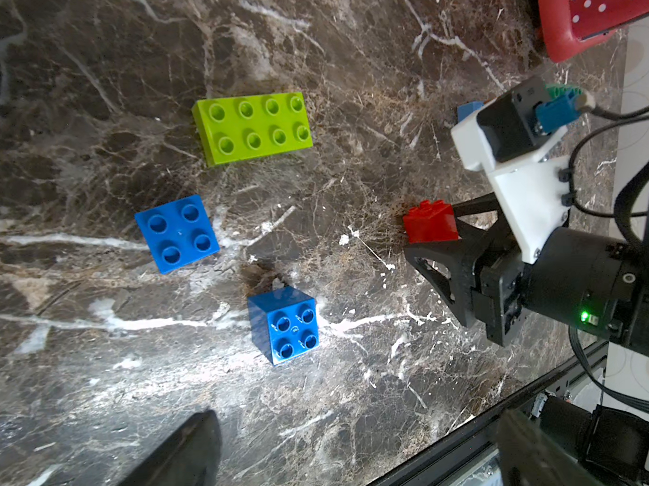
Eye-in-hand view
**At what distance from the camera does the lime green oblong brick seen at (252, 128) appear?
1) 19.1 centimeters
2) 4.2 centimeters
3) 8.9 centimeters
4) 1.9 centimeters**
1

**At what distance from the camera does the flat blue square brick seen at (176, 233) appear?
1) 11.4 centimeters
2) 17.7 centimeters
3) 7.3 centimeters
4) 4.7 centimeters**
2

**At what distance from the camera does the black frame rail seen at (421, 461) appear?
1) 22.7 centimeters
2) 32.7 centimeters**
2

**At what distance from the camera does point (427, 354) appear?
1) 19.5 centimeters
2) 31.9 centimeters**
2

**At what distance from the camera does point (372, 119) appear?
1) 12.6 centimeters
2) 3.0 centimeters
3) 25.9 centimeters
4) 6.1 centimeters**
3

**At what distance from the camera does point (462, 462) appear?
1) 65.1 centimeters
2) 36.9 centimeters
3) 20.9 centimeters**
2

